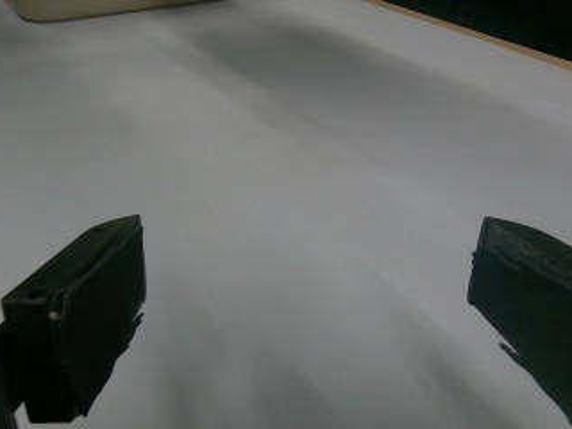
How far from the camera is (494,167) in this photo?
0.248 meters

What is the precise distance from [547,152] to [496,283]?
0.234 m

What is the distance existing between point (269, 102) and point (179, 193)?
0.117m

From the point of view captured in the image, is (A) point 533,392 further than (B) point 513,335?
Yes

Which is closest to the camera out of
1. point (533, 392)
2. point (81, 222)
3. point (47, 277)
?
point (47, 277)

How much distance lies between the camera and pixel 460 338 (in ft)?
0.510

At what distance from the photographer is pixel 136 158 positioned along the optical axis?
0.736 feet

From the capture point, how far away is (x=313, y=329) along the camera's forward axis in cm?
15.2

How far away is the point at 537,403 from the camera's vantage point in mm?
139

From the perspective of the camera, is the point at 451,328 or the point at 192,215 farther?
the point at 192,215

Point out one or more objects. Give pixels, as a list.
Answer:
- tub (93, 9)

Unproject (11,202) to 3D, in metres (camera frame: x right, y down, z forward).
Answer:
(-0.139, -0.006, 0.188)

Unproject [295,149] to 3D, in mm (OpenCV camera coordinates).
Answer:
(6, -41, 244)

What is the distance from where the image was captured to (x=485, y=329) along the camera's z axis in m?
0.160

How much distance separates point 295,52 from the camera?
361 millimetres

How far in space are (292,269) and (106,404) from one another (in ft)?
0.288

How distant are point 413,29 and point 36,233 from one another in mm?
428

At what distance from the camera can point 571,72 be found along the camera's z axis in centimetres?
38.1
